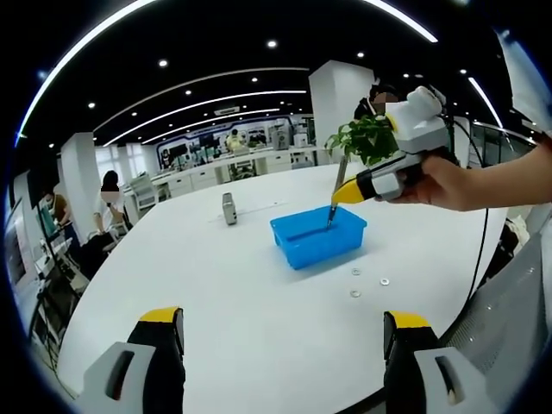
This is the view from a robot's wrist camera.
<question>Depth order question: does the container near <318, 241> come after the plant near <366, 139> going away from the camera?</question>
<answer>No</answer>
<question>Depth order question: does the spot at pixel <425, 327> come after the spot at pixel <323, 88> going away from the camera?</question>
<answer>No</answer>
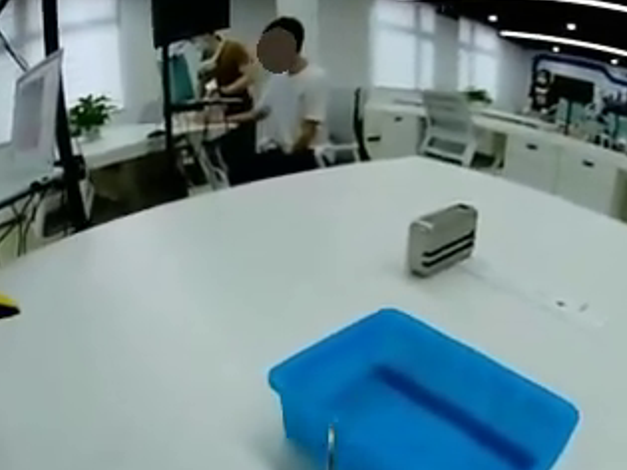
<question>Depth order question: does the spot at pixel <442, 124> come after the container near <426, 419> going away from the camera?</question>
<answer>Yes</answer>
<question>Depth order question: does the spot at pixel <46, 66> come after the spot at pixel <333, 269> going away from the camera?</question>
<answer>Yes</answer>
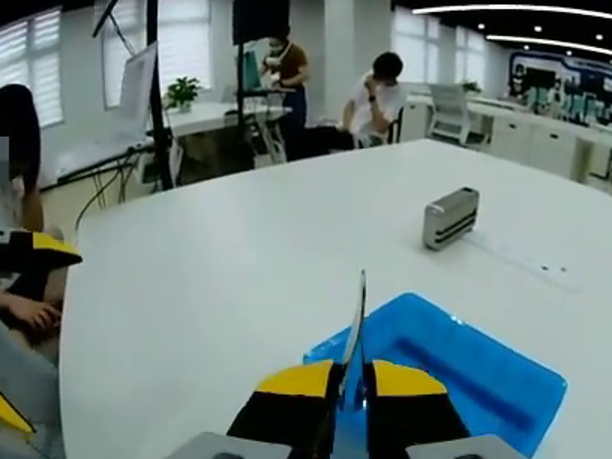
<question>Depth order question: does the spot at pixel <219, 29> come after the small grey box near <450, 218> going away from the camera?</question>
<answer>Yes</answer>
<question>Depth order question: does the spot at pixel <606, 111> come after the spot at pixel <542, 308> going away from the camera?</question>
<answer>Yes</answer>
